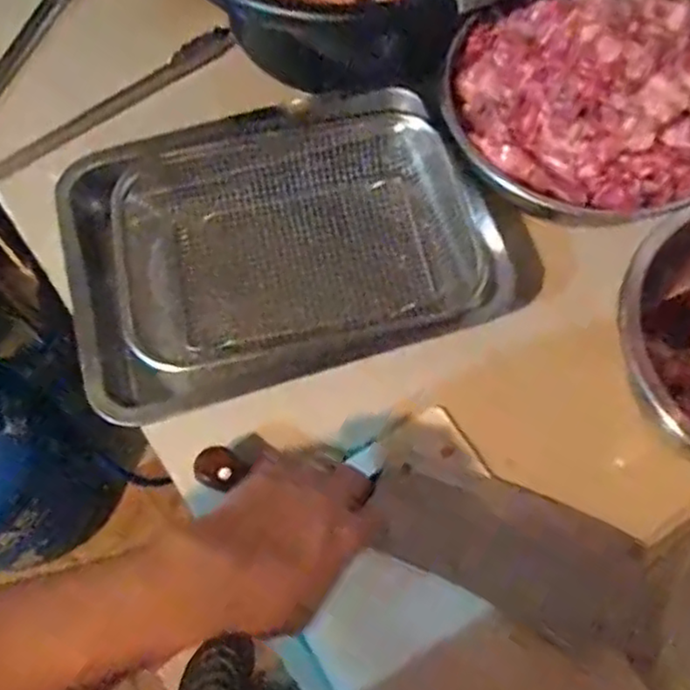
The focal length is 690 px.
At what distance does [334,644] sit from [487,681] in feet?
0.381

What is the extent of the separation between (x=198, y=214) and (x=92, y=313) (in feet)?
0.445

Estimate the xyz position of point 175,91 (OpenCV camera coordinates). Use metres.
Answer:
(-0.178, -0.266, 0.722)

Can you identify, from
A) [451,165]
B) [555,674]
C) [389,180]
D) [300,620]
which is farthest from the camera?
[389,180]

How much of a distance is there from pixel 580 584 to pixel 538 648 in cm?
5.6

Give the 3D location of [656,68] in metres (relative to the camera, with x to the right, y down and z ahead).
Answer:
(0.234, -0.208, 0.518)

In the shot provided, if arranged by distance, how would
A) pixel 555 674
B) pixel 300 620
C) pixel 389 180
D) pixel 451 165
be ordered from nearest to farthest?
pixel 300 620 < pixel 555 674 < pixel 451 165 < pixel 389 180

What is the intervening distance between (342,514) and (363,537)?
2.0 cm

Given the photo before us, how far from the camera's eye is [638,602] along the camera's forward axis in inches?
19.70

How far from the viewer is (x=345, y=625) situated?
53.3cm

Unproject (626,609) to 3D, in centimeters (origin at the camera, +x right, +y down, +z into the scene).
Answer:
(20.4, 19.1, 50.0)

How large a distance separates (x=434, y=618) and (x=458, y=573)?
3.8cm

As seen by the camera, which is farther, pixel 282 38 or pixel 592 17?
pixel 282 38

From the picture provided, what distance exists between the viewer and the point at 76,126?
0.692 m

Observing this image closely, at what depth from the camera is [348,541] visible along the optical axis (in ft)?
1.383

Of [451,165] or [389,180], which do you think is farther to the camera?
[389,180]

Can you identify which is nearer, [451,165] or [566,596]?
[566,596]

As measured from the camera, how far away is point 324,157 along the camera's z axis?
660mm

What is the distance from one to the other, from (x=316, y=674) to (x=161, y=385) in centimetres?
24.3

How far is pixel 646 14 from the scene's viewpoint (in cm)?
54.0

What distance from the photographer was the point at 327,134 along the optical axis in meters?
0.658

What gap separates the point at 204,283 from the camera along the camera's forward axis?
635 mm

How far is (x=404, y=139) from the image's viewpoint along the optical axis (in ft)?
2.128
